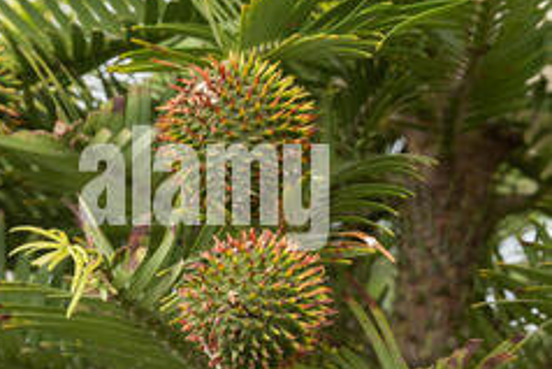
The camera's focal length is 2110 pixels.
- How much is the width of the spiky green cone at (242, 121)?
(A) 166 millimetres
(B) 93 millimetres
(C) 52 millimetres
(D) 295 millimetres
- B
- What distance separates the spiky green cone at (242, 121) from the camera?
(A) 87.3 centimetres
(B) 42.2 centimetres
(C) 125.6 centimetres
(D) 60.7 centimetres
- C
